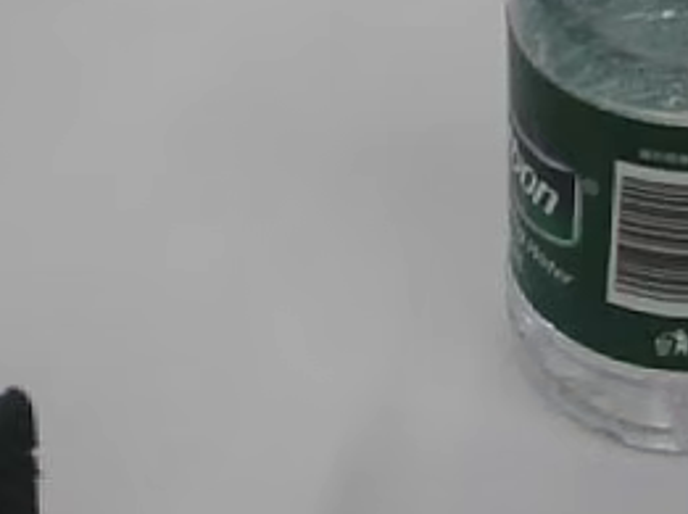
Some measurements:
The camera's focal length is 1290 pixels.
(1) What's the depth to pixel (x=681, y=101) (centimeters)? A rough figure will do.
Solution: 18 centimeters
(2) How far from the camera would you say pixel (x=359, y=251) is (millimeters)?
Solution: 285 millimeters
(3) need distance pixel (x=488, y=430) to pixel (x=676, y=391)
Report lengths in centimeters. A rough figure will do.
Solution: 4 centimeters
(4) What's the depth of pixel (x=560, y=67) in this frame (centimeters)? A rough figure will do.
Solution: 19 centimeters
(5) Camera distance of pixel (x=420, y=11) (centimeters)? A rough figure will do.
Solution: 35 centimeters
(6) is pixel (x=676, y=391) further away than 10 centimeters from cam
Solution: Yep
